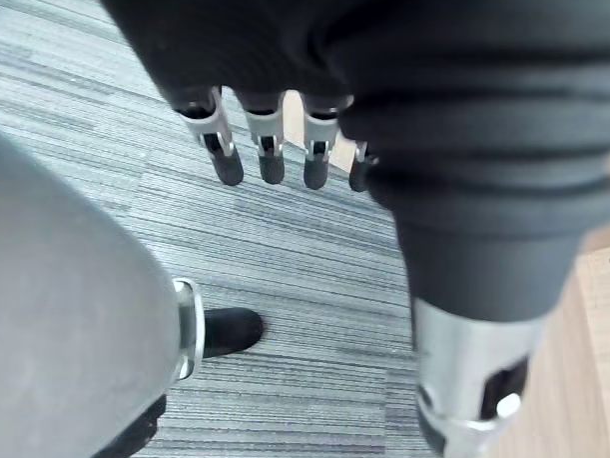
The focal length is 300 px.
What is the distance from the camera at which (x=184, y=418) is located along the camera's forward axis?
402 millimetres

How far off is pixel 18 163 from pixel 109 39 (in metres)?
0.650

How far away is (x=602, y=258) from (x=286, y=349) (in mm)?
674

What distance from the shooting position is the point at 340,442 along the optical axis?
45.0 centimetres

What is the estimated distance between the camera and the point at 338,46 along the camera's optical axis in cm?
4.9

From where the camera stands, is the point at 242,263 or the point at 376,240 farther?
the point at 376,240

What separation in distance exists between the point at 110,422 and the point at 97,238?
62mm

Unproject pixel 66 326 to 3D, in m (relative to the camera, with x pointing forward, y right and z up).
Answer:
(0.080, -0.062, -0.025)

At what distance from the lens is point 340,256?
557mm

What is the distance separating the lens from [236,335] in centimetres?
43.5

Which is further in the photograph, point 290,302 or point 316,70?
point 290,302

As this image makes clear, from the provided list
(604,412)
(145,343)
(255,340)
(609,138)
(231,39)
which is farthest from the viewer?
(604,412)

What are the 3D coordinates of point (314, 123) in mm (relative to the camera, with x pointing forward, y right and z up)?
(117, 4, 40)

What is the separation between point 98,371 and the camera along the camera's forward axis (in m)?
0.091

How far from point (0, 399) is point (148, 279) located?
0.056 m

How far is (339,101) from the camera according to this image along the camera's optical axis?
0.294 feet

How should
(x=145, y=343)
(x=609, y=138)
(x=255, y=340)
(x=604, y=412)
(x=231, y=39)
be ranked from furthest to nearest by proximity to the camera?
1. (x=604, y=412)
2. (x=255, y=340)
3. (x=145, y=343)
4. (x=231, y=39)
5. (x=609, y=138)

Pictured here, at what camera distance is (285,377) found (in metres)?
0.458

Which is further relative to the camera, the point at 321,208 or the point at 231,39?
the point at 321,208

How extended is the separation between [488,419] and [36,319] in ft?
0.348

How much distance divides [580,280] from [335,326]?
561 millimetres

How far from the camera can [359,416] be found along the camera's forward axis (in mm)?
473

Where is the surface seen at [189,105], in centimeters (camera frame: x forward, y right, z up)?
(11.3, -4.2, 4.5)
